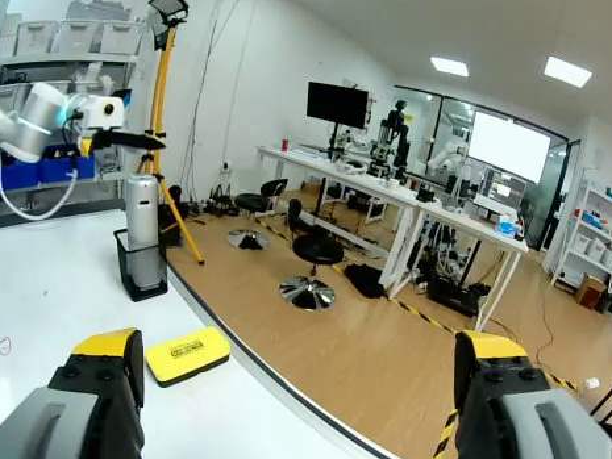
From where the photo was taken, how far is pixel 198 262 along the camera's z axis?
1.889 m

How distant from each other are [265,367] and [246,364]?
0.026m

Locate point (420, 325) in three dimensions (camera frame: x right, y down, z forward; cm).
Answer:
(78.0, 66.1, 170.4)

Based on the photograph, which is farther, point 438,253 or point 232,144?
point 232,144

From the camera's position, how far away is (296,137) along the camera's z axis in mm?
3615

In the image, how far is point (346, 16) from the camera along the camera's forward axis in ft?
9.709

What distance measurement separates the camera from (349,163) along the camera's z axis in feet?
7.165

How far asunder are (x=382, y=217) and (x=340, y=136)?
4.243 feet

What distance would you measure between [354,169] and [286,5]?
7.908 ft

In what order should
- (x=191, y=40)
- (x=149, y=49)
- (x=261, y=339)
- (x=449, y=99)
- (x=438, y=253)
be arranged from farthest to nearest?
(x=449, y=99) → (x=438, y=253) → (x=191, y=40) → (x=149, y=49) → (x=261, y=339)

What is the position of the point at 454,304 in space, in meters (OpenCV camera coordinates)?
(1.189, 0.611, 1.941)

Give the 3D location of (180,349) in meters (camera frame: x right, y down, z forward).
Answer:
(-0.155, 0.153, 0.301)

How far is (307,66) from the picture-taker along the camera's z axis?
128.38 inches

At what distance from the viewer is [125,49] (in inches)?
48.71

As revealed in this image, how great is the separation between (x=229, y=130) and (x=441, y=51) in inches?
130.69

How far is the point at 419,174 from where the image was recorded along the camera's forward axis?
123.40 inches

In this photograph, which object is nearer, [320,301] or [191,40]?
[320,301]

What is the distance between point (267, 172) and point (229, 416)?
3.330 metres

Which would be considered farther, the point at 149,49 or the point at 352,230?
the point at 352,230

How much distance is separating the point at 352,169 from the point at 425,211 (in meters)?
0.699

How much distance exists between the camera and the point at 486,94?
4134mm

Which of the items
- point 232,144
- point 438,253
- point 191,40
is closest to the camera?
point 191,40

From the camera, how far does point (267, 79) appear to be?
2879 millimetres
